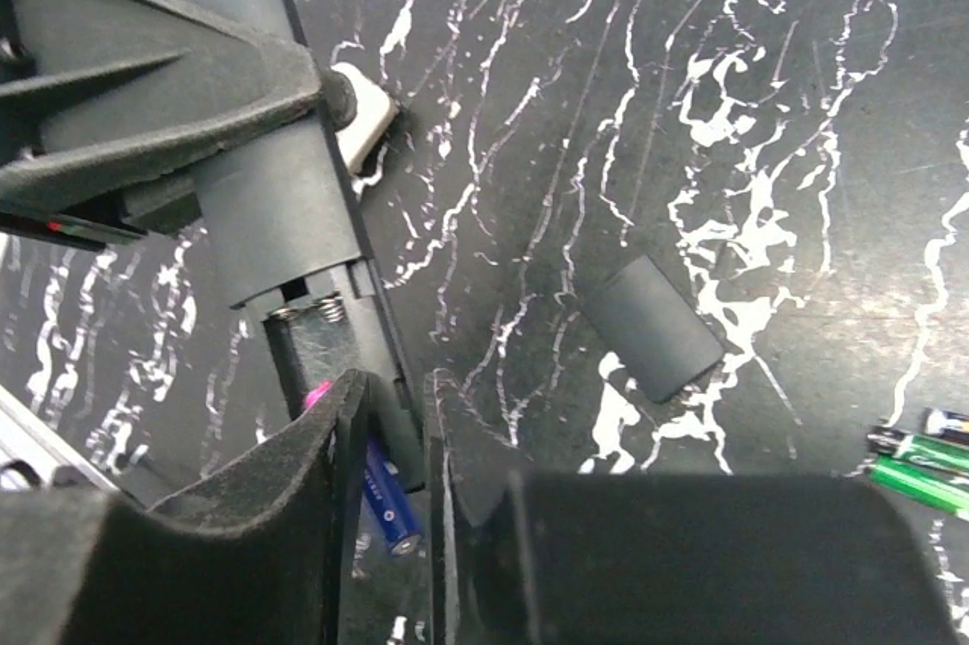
Operator: In the real world, how wide is the detached black cover at [654, 329] in millimeters?
Robot: 37
Operator: how far apart the detached black cover at [654, 329] and the blue battery at [389, 506]
(in millimeters)
Robot: 180
Operator: The black remote control at [276, 209] or the spare batteries at [957, 467], farther from camera?
Robot: spare batteries
Operator: What's nearer the camera in this picture, the blue battery at [389, 506] or the detached black cover at [654, 329]?
Robot: blue battery
Operator: distance from the spare batteries at [957, 467] to the black remote control at [276, 209] in millimeters?
Robot: 237
